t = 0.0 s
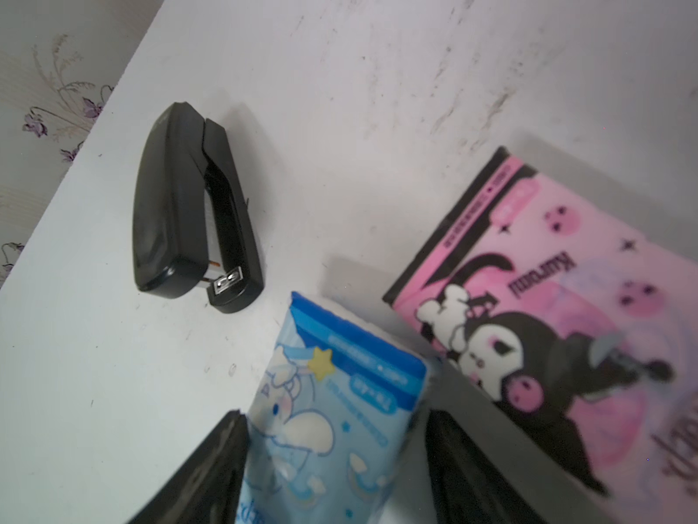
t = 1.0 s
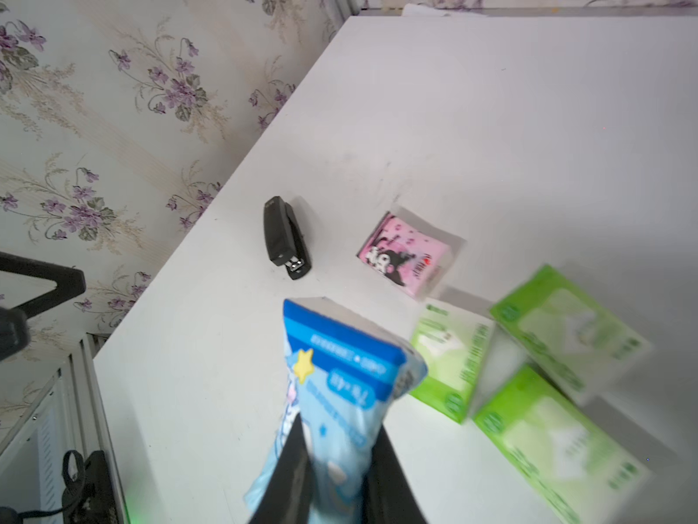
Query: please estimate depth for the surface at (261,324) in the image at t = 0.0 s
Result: 13.2 cm
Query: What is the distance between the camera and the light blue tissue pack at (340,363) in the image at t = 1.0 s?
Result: 7.7 cm
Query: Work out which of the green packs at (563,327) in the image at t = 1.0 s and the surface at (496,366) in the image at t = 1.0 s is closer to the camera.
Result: the green packs at (563,327) in the image at t = 1.0 s
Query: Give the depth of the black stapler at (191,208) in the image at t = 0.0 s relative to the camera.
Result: 11.3 cm
